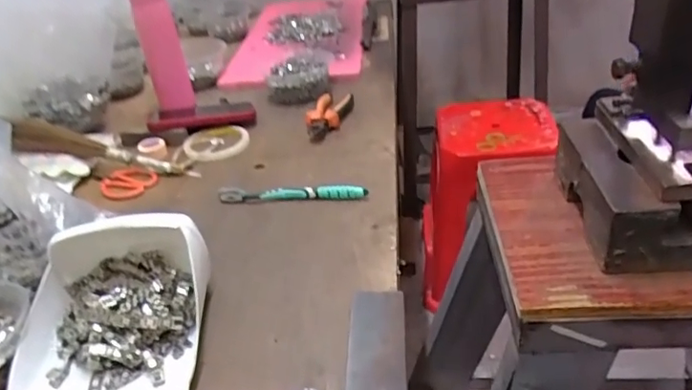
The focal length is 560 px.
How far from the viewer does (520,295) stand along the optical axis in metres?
0.570

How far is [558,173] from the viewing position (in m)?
0.720

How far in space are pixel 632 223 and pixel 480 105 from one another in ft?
3.344

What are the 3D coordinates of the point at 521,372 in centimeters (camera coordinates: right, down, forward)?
(18.9, 19.1, 60.4)

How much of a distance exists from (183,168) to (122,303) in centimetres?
31.9

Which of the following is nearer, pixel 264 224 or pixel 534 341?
pixel 534 341

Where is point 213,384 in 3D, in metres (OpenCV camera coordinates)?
(-0.109, 0.156, 0.461)

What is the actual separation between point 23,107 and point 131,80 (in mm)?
246

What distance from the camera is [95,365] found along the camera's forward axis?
1.553 ft

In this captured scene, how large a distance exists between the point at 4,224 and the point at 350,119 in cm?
51.6

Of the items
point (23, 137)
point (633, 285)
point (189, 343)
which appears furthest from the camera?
point (23, 137)

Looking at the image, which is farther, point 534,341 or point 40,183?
point 40,183

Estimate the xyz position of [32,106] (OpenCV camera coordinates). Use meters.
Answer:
(-0.472, -0.133, 0.840)

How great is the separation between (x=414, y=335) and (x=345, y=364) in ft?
3.051

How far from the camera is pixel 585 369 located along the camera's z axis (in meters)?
0.595

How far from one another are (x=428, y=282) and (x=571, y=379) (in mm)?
907

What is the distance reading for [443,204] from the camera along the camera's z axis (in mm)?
1431

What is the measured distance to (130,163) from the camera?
786 mm

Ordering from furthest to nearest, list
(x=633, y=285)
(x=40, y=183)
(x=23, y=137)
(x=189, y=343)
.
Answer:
1. (x=23, y=137)
2. (x=40, y=183)
3. (x=633, y=285)
4. (x=189, y=343)

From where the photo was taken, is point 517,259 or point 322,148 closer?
point 517,259

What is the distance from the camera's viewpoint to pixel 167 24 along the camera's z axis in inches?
35.30

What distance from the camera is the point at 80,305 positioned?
1.690 ft

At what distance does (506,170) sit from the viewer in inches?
30.29
